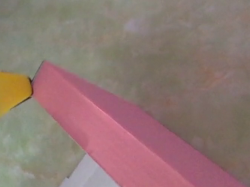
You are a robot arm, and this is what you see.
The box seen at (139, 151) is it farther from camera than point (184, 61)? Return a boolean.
False
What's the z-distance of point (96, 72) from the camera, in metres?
~0.365m
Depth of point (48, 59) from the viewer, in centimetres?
~40.5cm
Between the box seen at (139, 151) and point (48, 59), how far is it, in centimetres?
~27.8cm
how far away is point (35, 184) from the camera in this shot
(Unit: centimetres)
~35.8cm
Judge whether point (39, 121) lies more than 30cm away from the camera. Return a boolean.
True
